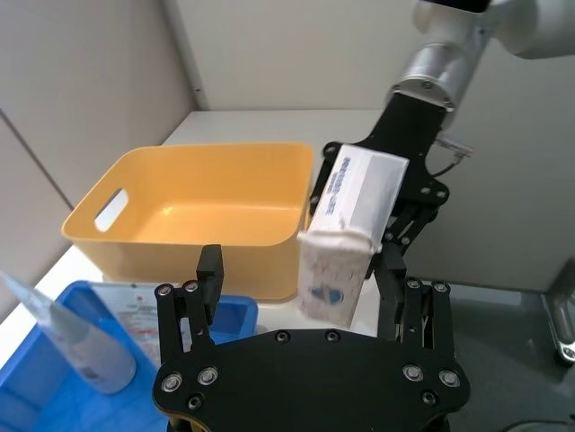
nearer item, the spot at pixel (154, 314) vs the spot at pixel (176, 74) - The spot at pixel (154, 314).
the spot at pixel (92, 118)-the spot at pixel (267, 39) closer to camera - The spot at pixel (92, 118).
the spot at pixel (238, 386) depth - 10 centimetres.
